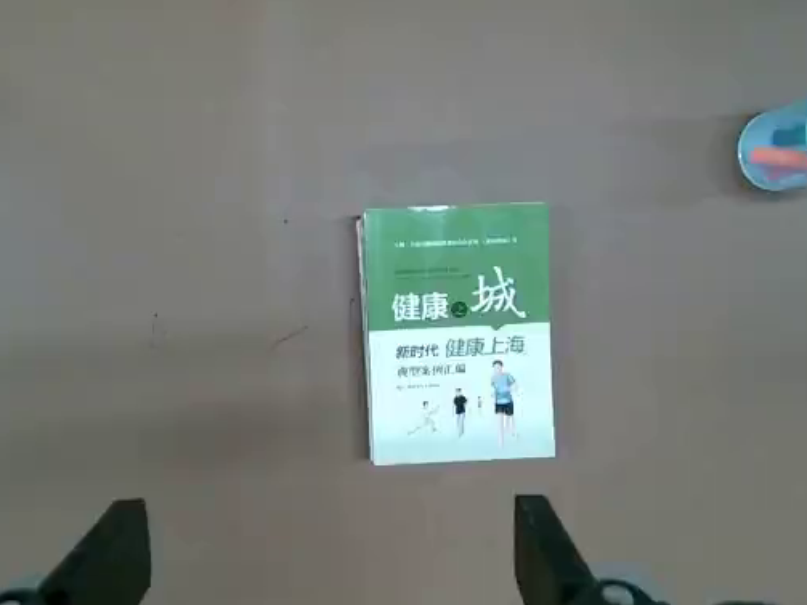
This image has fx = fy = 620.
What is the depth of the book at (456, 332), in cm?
57.6
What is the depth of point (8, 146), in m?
0.593
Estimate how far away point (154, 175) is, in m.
0.603
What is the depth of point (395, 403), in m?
0.578
